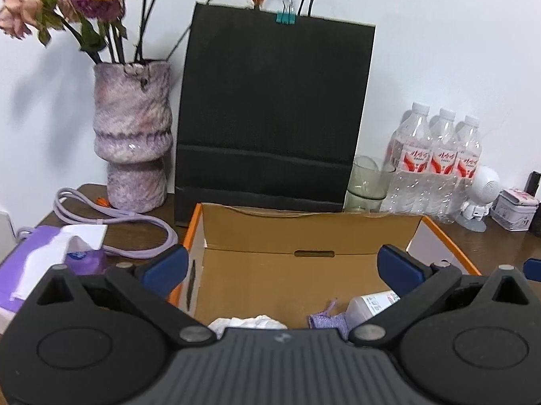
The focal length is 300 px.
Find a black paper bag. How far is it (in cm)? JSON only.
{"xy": [273, 113], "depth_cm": 40.3}
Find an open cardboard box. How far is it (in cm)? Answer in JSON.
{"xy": [308, 229], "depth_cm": 40.2}
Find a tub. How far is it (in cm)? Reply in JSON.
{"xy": [372, 304], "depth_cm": 27.2}
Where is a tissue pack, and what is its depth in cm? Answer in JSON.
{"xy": [42, 264], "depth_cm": 18.8}
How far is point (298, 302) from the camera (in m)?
0.328
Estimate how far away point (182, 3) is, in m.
0.431
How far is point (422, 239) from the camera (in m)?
0.410
